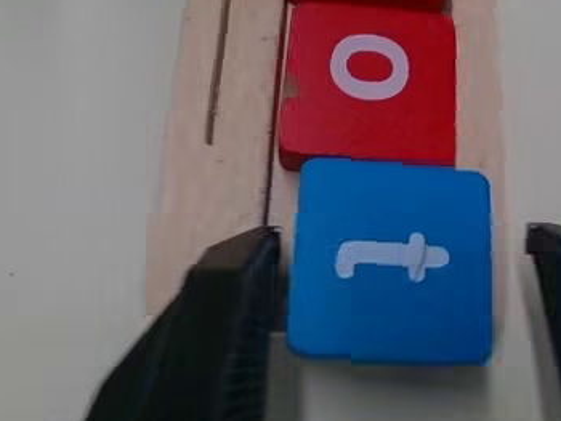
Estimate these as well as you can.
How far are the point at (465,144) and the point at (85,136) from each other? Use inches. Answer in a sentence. From the point at (465,144) to the point at (85,136) it is 2.8 inches.
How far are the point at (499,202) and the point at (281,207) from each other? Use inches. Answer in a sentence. From the point at (499,202) to the point at (281,207) it is 1.6 inches.
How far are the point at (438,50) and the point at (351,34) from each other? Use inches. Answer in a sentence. From the point at (438,50) to the point at (351,34) it is 0.6 inches.
